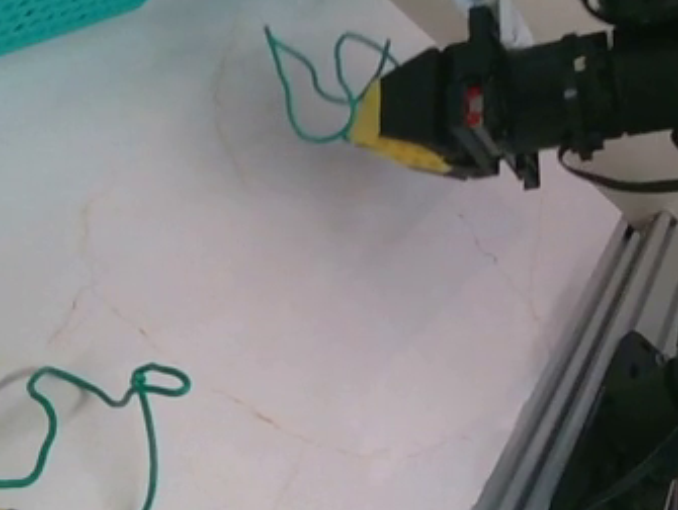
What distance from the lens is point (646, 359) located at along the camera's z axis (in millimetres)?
587

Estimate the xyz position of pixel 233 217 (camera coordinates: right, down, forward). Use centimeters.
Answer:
(-6.1, -2.2, 47.7)

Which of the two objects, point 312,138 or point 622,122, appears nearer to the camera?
point 622,122

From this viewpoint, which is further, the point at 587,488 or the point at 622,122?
the point at 587,488

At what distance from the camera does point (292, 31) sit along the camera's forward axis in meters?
0.622

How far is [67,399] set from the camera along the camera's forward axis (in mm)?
365

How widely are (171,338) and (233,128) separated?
0.170 metres

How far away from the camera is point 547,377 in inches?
20.87

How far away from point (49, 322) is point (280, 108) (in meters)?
0.240

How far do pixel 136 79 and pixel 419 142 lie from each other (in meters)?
0.195

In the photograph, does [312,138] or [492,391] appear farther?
[312,138]

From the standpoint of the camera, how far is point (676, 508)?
51.6 cm

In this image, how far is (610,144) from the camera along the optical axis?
76.2 cm

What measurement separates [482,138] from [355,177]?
0.168 metres

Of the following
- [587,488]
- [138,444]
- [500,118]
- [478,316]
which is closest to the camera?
[138,444]

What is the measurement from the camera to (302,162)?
0.537 m

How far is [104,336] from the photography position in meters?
0.392

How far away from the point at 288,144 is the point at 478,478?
0.816ft

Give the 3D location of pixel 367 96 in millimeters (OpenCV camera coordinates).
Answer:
(16, -89, 447)

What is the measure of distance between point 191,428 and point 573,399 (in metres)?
0.272

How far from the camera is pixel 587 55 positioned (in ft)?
1.257

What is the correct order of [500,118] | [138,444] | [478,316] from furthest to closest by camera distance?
[478,316] > [500,118] > [138,444]

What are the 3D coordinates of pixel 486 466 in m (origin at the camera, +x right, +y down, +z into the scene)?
(0.086, 0.123, 0.459)
